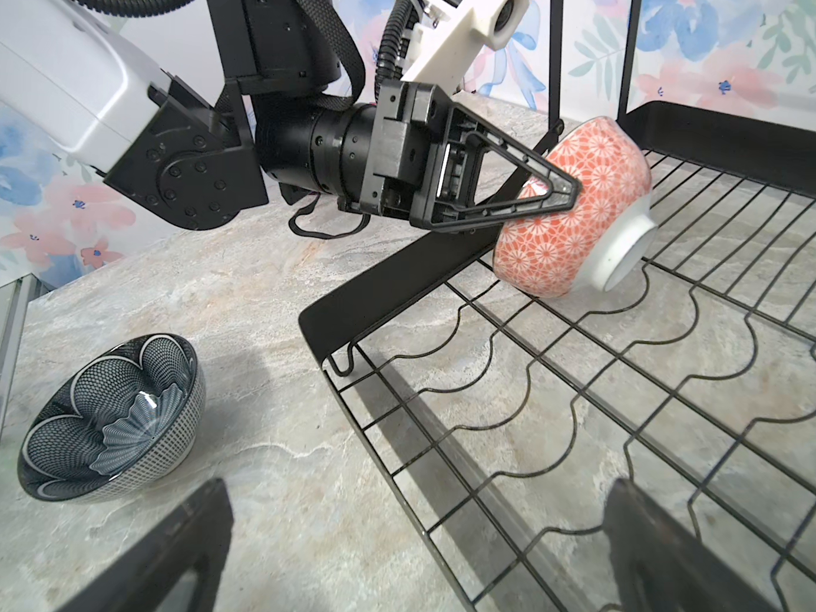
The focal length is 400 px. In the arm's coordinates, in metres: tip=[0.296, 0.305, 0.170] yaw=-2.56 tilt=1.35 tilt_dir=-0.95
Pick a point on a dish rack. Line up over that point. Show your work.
Dish rack: pixel (799, 153)
Going straight down, the gripper lands: below the image
Offset right in the image ≈ 0.293 m
Offset up in the image ≈ 0.268 m
Image right, in the arm's axes = (cos(yaw), sin(yaw)) = (cos(-2.56), sin(-2.56)) = (-0.836, -0.549)
Image up, in the arm's axes = (-sin(yaw), cos(yaw)) = (0.549, -0.836)
Move = offset right * image right + offset up * image up = 0.293 * (-0.836, -0.549) + 0.268 * (0.549, -0.836) = (-0.098, -0.385) m
New position = tip + move = (0.296, 0.305) + (-0.098, -0.385) = (0.198, -0.080) m
Length of the move = sqrt((-0.098)^2 + (-0.385)^2) = 0.397 m
Already lined up (within 0.02 m)? 0.397 >= 0.02, so no
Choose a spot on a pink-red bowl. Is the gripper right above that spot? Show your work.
Pink-red bowl: pixel (586, 232)
Going straight down, the gripper lands: below the image
Offset right in the image ≈ 0.084 m
Offset up in the image ≈ 0.144 m
Image right, in the arm's axes = (cos(yaw), sin(yaw)) = (cos(-2.56), sin(-2.56)) = (-0.836, -0.549)
Image up, in the arm's axes = (-sin(yaw), cos(yaw)) = (0.549, -0.836)
Move = offset right * image right + offset up * image up = 0.084 * (-0.836, -0.549) + 0.144 * (0.549, -0.836) = (0.009, -0.166) m
New position = tip + move = (0.296, 0.305) + (0.009, -0.166) = (0.305, 0.139) m
Length of the move = sqrt(0.009^2 + (-0.166)^2) = 0.166 m
Lined up (within 0.02 m)? 0.166 >= 0.02, so no
